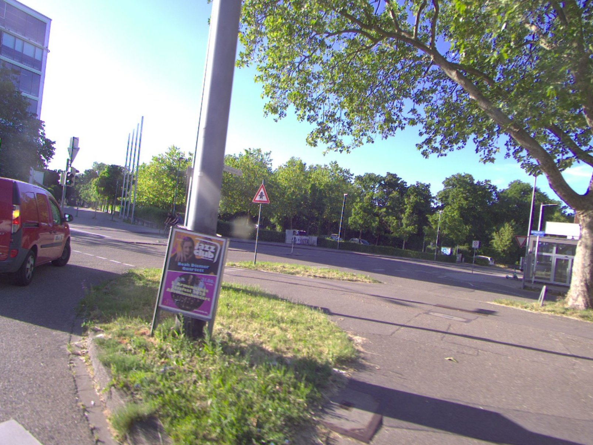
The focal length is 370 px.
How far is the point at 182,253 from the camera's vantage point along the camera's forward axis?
392cm

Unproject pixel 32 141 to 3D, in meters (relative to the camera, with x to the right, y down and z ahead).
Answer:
(-31.13, -9.24, 42.49)

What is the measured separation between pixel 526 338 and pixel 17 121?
50.0m

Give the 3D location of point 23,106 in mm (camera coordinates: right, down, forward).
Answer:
(-29502, -12036, 38911)

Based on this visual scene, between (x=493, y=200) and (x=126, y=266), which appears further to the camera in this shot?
(x=493, y=200)

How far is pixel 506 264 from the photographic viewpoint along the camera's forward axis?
63.9 m

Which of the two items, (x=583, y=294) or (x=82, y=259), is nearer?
(x=82, y=259)

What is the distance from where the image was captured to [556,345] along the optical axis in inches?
260

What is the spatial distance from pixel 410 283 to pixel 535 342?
10924 millimetres

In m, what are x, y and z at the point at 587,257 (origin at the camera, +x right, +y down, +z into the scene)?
(8.94, 1.04, 11.49)

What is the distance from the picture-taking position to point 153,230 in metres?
30.2

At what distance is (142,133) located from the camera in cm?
3512

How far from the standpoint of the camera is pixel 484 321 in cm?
822

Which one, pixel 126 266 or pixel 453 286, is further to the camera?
pixel 453 286

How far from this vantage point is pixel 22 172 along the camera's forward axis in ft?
136

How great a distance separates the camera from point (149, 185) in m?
62.7

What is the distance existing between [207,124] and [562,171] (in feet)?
42.8

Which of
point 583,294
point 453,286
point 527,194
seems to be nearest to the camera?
point 583,294

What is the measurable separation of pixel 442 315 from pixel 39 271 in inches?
355

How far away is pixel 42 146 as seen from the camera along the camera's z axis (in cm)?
4290

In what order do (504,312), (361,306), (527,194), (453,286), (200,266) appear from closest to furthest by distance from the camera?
(200,266), (361,306), (504,312), (453,286), (527,194)

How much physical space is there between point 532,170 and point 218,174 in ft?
44.1

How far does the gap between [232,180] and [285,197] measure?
10978 millimetres
